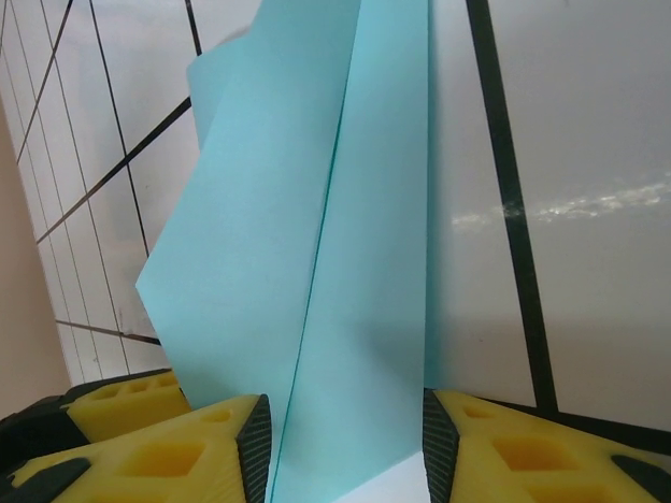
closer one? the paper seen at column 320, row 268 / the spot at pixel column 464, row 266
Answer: The spot at pixel column 464, row 266, by the look of it.
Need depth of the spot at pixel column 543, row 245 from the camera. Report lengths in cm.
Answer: 7.3cm.
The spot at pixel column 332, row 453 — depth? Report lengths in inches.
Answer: It's roughly 4.9in from the lens.
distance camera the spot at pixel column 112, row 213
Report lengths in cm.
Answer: Depth: 26.1cm.
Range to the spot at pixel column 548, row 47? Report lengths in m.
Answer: 0.067m, roughly.
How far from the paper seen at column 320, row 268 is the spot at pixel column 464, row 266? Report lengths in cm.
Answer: That's roughly 3.9cm.
